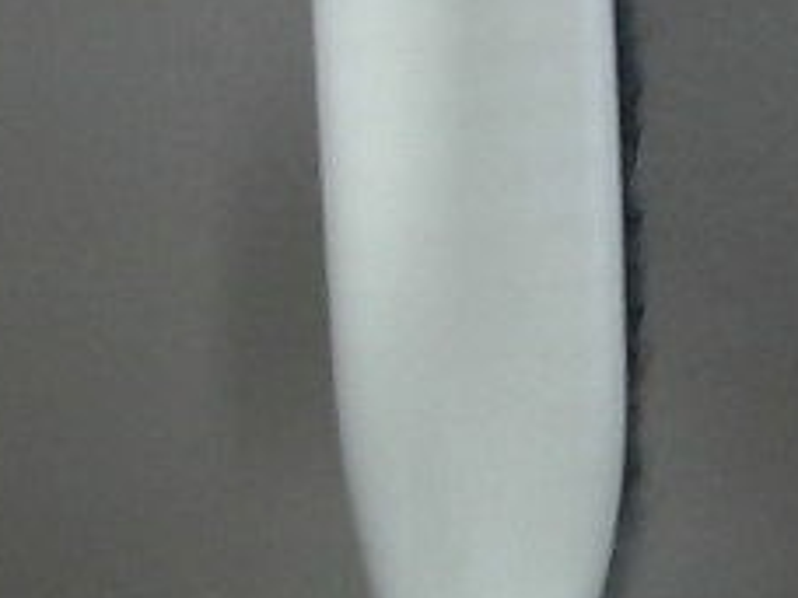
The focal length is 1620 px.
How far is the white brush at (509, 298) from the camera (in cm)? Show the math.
True size ≈ 4.4 cm
Edges: (334, 306), (621, 293)
Apparent size = √((621 − 334)² + (306 − 293)²) = 287 px
Depth = focal length × true size ÷ apparent size = 1620 × 4.4 ÷ 287 = 24.8 cm
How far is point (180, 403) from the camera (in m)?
0.28
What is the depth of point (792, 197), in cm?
26.6
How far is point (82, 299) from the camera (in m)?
0.28
